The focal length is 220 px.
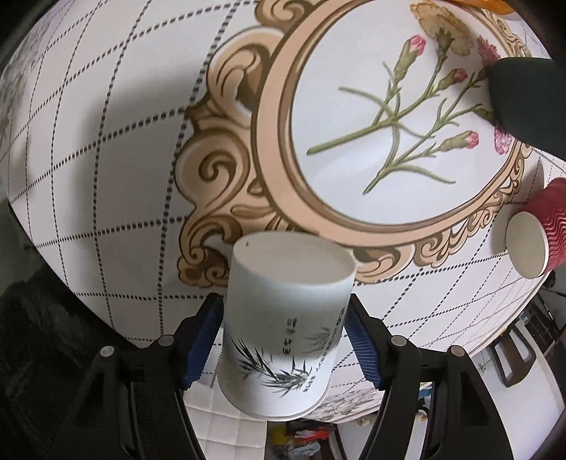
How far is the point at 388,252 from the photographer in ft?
0.40

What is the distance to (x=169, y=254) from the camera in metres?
0.12

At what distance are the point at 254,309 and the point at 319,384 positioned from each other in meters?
0.05

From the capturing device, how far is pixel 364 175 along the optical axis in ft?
0.33

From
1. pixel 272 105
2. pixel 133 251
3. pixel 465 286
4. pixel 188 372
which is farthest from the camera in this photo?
pixel 465 286

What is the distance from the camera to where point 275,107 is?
83 mm

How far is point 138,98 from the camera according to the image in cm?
7.3

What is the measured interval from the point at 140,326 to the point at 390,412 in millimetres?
184

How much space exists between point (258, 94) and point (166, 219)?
0.255 feet

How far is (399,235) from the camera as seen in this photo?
11.7cm

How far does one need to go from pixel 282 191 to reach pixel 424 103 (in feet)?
0.30

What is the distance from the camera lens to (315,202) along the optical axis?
0.11 metres

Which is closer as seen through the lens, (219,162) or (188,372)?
(188,372)

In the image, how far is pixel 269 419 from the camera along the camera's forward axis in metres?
0.09

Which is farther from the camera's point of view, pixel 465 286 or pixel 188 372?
pixel 465 286

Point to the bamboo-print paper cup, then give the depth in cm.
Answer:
(283, 329), 7.3 cm

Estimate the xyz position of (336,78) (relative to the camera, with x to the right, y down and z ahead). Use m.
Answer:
(0.025, -0.073, 0.076)

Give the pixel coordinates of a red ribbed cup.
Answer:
(541, 237)

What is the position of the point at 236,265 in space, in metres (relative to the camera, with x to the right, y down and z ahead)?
(-0.017, 0.009, 0.082)
